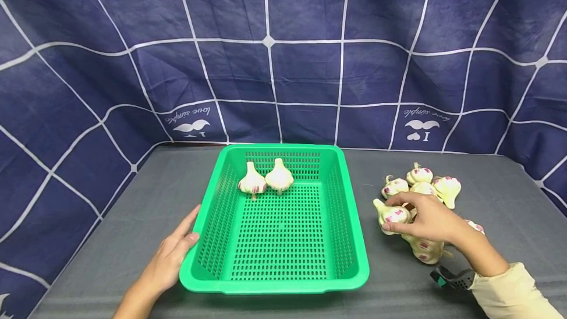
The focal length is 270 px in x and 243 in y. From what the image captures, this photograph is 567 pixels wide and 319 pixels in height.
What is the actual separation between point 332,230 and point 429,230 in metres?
0.177

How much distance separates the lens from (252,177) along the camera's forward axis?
592 mm

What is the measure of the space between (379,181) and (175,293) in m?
0.501

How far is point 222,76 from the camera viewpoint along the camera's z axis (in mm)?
637

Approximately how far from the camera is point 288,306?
423 millimetres

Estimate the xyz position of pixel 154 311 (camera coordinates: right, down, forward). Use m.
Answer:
(-0.206, 0.272, 0.431)

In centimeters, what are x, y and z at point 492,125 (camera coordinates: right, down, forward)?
(54.5, -9.8, 66.6)

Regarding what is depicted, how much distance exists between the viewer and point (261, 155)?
24.23 inches

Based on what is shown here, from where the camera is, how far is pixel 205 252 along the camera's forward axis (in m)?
0.425

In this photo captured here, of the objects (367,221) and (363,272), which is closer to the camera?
(363,272)

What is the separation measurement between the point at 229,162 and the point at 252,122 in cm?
19.2

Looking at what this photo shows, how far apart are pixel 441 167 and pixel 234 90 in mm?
574

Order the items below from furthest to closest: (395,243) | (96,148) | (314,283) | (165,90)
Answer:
(165,90), (96,148), (395,243), (314,283)

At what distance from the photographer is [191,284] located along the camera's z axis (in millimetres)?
354

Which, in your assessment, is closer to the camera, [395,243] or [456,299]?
[456,299]

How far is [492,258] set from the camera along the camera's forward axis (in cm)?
34.1

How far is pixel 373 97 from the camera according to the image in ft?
2.089

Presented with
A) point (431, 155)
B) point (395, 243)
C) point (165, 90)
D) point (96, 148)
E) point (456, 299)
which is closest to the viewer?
point (456, 299)

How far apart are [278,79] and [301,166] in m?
0.223

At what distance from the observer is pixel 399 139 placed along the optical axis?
722mm

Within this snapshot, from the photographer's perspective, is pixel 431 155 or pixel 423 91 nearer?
pixel 423 91

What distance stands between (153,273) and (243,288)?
0.433 feet

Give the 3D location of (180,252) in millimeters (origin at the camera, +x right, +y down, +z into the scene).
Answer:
(-147, 148, 386)
